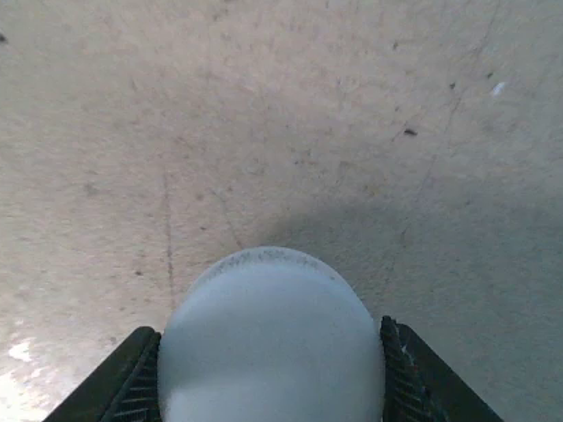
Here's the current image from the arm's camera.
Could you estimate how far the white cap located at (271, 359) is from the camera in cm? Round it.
9
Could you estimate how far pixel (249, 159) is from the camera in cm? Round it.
12
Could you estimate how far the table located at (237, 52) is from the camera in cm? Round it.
12
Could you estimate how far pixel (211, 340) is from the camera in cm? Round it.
9
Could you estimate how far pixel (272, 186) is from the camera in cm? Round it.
12
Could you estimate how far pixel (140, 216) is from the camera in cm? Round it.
12
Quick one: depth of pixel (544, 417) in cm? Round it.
12
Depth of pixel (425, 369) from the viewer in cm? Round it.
8
